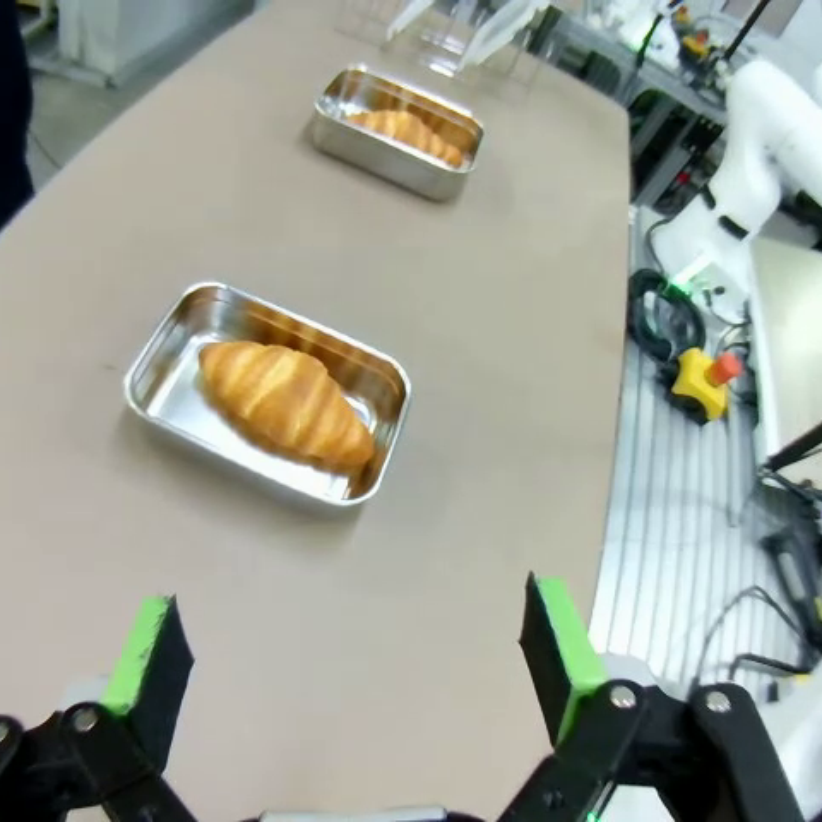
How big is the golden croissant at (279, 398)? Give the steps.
True size ≈ 13.0 cm
Edge pixels: (202, 373), (368, 428)
Size in pixels = √((368 - 202)² + (428 - 373)²) = 175 px
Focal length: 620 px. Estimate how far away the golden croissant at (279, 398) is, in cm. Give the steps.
Distance from the camera = focal length × true size / size in pixels = 620 × 13.0 / 175 = 46.1 cm
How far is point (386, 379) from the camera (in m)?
0.466
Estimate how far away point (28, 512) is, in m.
0.390
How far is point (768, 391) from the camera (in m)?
0.799
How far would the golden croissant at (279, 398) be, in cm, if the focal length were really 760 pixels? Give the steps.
Distance from the camera = focal length × true size / size in pixels = 760 × 13.0 / 175 = 56.5 cm
